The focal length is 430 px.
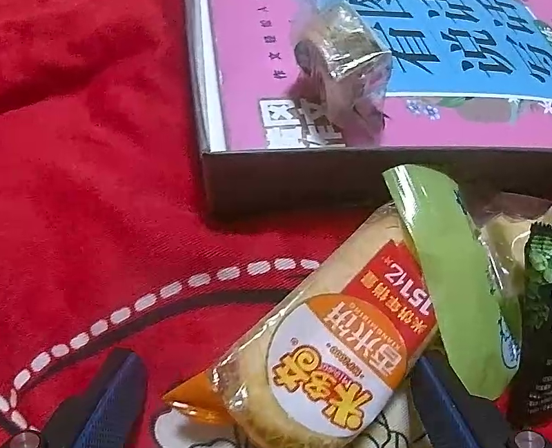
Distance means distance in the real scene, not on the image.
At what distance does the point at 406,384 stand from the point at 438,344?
1.9 centimetres

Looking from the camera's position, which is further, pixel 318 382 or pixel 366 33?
pixel 366 33

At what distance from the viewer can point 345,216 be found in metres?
0.145

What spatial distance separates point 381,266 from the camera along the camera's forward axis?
0.378 ft

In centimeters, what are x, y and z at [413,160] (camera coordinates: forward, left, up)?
(13.1, -4.4, 2.1)

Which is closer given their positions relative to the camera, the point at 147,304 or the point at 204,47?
the point at 147,304

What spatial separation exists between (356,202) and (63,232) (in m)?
0.100

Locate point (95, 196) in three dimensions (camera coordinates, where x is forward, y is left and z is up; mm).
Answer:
(136, 62, 10)

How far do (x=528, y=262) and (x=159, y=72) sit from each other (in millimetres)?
163

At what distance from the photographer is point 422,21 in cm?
21.3

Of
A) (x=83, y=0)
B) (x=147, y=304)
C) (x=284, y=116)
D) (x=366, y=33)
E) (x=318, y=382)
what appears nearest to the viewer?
(x=318, y=382)

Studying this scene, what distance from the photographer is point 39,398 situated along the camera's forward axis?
0.326 feet

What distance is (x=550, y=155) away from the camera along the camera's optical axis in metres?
0.138

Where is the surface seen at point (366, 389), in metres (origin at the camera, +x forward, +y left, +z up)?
(0.099, -0.023, -0.041)

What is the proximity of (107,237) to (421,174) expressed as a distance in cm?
10.1

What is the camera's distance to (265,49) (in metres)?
0.186

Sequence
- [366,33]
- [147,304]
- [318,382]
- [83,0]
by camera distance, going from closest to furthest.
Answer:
[318,382], [147,304], [366,33], [83,0]

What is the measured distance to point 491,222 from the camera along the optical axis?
13.5cm

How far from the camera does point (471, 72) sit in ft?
0.643

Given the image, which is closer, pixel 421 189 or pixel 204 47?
pixel 421 189

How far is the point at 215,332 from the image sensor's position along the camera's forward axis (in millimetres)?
121

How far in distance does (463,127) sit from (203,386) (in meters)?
0.154

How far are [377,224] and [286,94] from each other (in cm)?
7.9
